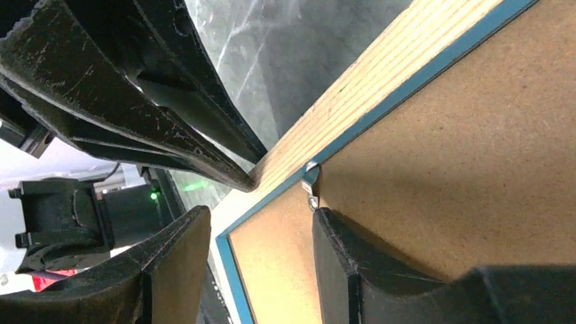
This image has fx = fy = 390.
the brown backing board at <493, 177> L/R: Right
